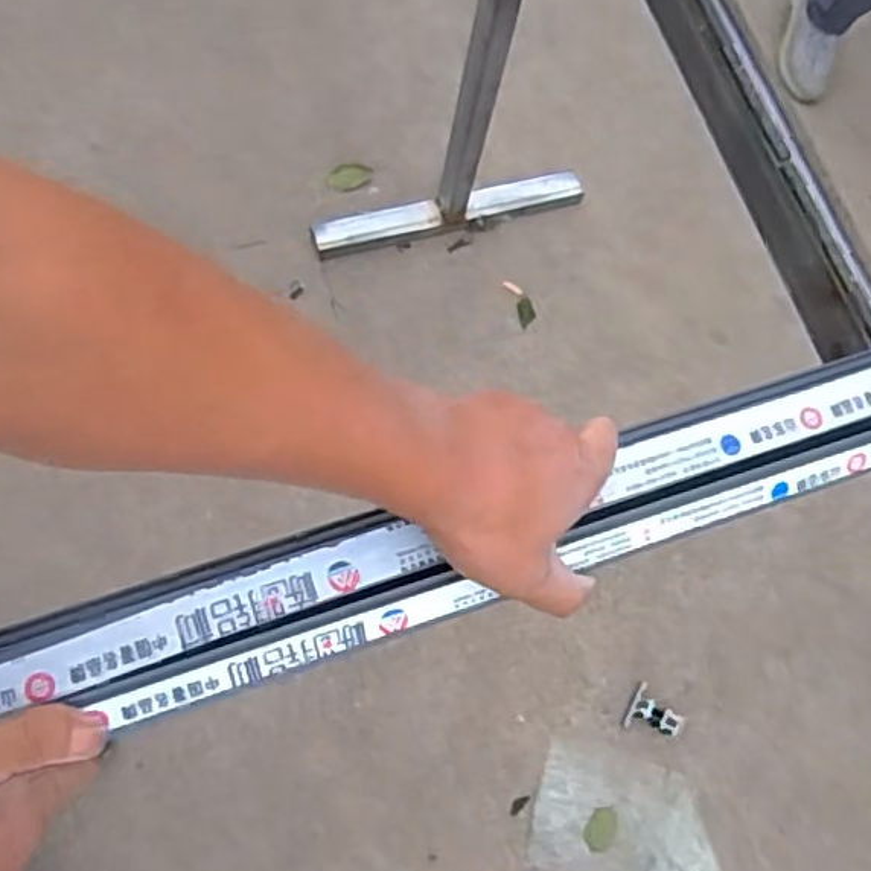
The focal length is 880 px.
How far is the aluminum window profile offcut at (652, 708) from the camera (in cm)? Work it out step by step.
Opposite edges: (627, 704), (684, 723)
Real size ≈ 9.2 cm
Apparent size = √((684 - 627)² + (723 - 704)²) = 60 px
Distance = focal length · real size / apparent size = 880 · 9.2 / 60 = 134.9 cm
